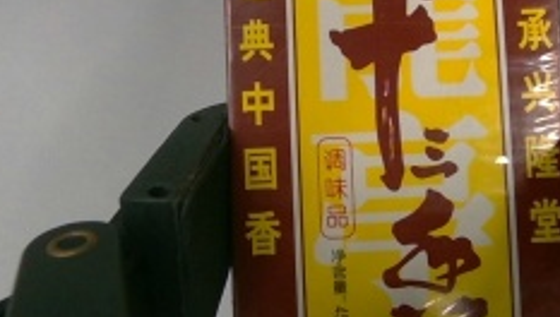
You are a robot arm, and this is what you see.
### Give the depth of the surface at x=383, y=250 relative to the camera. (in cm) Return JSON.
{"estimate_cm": 8}

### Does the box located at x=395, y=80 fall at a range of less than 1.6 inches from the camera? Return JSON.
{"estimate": false}

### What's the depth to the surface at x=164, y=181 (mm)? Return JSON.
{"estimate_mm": 70}

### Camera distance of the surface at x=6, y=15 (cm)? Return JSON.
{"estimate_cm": 19}

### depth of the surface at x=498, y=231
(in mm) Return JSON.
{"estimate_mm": 78}

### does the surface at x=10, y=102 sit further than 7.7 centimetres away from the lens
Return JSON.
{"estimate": true}

